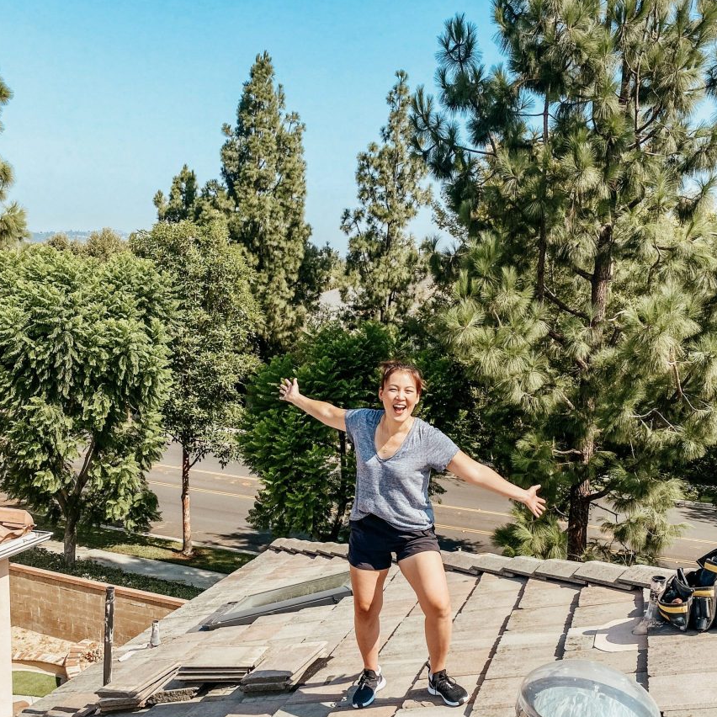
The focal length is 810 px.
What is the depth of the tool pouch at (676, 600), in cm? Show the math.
Edges: (680, 569), (673, 627)
Physical size ≈ 33.5 cm
Size in pixels = √((680 - 673)² + (627 - 569)²) = 58 px
Depth = focal length × physical size / size in pixels = 810 × 33.5 / 58 = 467.8 cm
